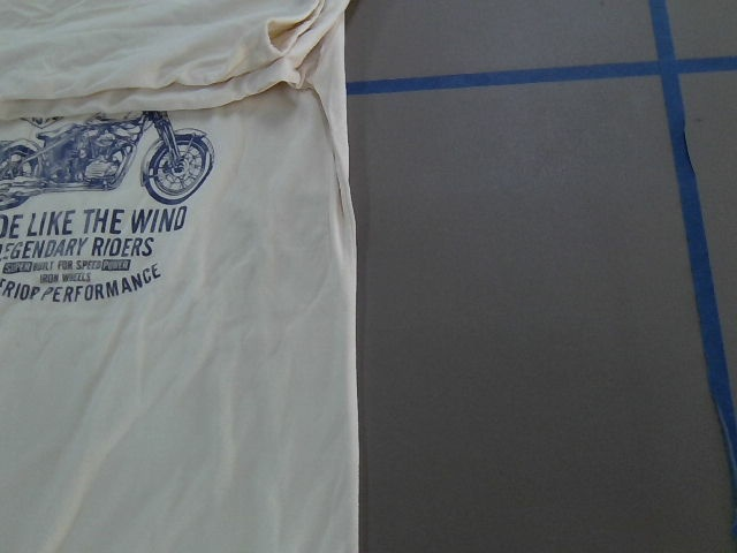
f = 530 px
(1) Estimate how far from the lens pixel x=522, y=274 is. Answer in inches.
Solution: 11.6
(2) Estimate how far from the lens pixel x=302, y=294 is. Answer in inches.
Solution: 12.2
(3) Estimate how far from the lens pixel x=115, y=99 is. Answer in inches.
Solution: 14.3
(4) Estimate how far from the lens pixel x=625, y=479 is. Answer in inches.
Solution: 10.1
(5) Estimate how far from the lens pixel x=83, y=439 is. Answer in inches.
Solution: 11.7
(6) Estimate how far from the lens pixel x=265, y=172 is. Answer in inches.
Solution: 13.3
